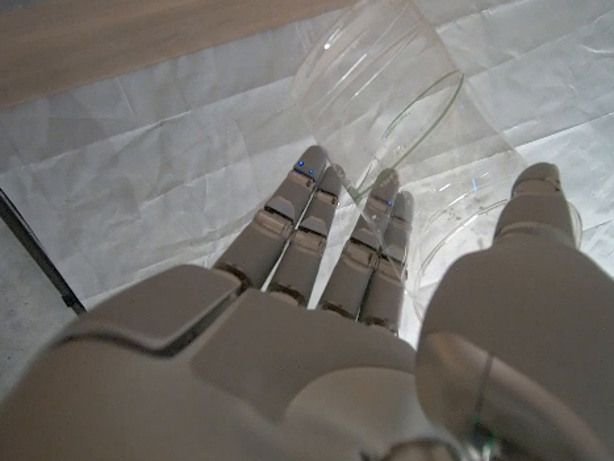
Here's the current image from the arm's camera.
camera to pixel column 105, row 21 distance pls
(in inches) 15.1 in, roughly.
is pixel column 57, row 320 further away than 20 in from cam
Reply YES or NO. YES.
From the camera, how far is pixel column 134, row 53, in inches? 19.3 in, roughly.
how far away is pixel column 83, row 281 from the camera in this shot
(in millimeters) Approximately 680 mm.
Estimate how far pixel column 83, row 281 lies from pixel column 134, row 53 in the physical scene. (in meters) The distance is about 0.441 m.
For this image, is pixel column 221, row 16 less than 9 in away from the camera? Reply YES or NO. NO.
